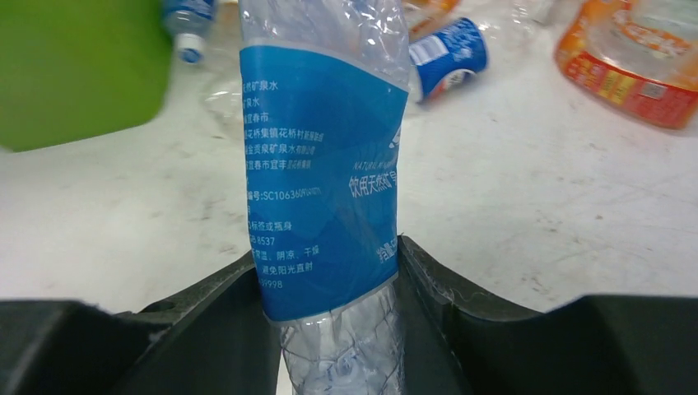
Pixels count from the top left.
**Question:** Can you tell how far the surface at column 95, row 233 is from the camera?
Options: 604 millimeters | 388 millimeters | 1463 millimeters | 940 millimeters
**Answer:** 388 millimeters

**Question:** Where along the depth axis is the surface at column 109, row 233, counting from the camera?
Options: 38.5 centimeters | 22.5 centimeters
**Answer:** 38.5 centimeters

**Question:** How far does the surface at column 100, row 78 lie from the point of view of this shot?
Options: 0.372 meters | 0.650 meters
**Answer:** 0.372 meters

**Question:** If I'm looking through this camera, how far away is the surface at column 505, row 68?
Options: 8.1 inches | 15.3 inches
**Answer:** 15.3 inches

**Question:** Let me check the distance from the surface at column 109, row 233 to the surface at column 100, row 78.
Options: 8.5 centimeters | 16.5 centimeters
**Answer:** 16.5 centimeters

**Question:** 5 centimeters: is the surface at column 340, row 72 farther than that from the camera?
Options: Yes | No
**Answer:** Yes

